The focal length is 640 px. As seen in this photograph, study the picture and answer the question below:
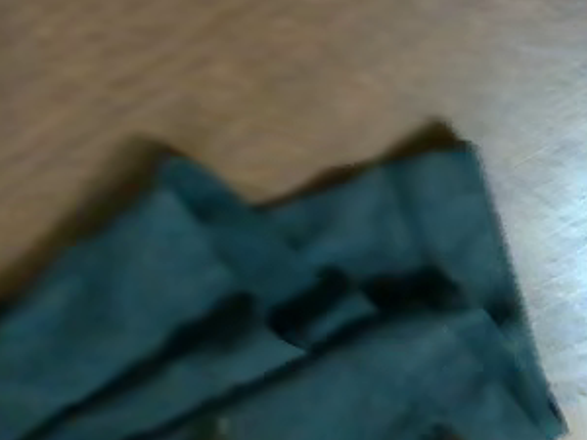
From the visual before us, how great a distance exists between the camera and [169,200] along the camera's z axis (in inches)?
7.67

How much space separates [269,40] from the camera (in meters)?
0.180

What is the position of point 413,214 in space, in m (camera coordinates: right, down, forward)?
(0.038, -0.002, 0.199)

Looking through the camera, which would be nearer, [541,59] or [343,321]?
[541,59]

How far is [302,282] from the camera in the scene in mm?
206

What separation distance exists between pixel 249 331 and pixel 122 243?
0.050 meters

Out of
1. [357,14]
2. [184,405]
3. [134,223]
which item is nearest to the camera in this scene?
[357,14]

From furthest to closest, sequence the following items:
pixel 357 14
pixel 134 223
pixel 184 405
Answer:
pixel 184 405
pixel 134 223
pixel 357 14

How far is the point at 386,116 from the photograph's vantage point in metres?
0.188

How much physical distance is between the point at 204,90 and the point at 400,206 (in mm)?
69

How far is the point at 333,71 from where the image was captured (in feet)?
0.601

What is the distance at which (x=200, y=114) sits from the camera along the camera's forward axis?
0.187 m

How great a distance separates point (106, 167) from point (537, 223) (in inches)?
5.36

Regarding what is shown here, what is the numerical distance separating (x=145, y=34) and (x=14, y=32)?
0.036 metres

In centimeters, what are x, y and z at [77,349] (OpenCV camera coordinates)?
(-7.1, 4.2, 21.1)

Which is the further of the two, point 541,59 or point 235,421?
point 235,421

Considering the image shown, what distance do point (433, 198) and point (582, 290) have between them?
65 millimetres

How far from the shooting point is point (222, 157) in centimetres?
19.2

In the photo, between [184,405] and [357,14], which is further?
[184,405]

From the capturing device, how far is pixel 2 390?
8.48 inches

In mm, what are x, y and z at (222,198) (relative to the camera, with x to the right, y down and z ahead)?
(-21, -7, 195)

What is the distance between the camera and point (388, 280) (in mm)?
207
